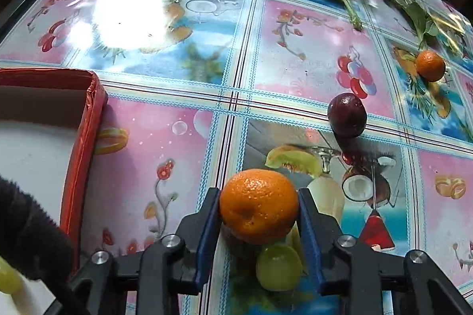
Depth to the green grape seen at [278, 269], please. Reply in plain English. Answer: The depth is 10.4 centimeters.
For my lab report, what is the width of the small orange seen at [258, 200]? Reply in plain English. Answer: Roughly 3.5 centimeters.
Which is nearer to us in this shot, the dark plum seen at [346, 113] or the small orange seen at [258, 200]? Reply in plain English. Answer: The small orange is nearer the lens.
